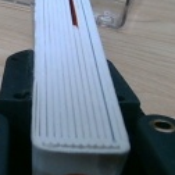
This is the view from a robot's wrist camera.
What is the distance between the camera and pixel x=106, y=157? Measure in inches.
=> 2.5in
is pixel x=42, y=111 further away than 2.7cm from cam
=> Yep
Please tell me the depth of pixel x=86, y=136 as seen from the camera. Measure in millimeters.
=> 64mm
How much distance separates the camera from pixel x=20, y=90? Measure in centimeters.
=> 8.2cm
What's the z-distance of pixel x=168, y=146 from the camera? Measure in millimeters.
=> 71mm
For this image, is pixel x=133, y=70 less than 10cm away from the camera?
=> Nope
